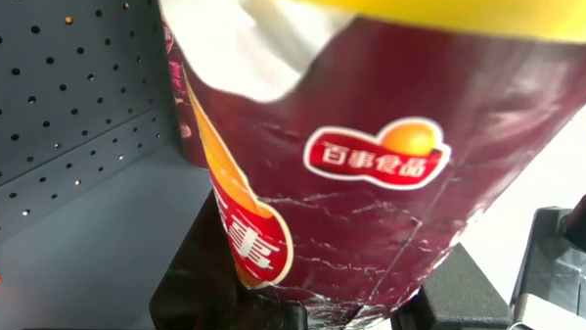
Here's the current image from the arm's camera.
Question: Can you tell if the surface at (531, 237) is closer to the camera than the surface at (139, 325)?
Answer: No

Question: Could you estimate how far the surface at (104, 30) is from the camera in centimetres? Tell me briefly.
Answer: Maybe 27.0 cm.

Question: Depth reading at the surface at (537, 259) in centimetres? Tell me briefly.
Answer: Its depth is about 45.3 cm.

